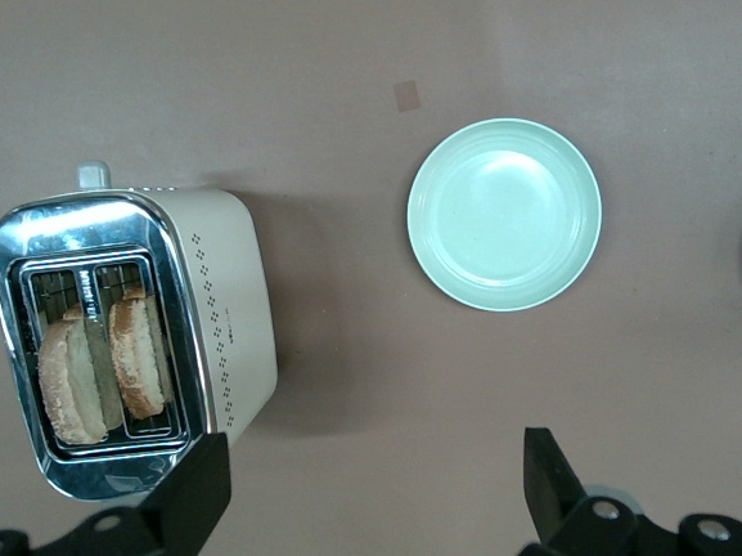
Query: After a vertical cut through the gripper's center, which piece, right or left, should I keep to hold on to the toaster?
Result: left
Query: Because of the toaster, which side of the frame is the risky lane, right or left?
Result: left
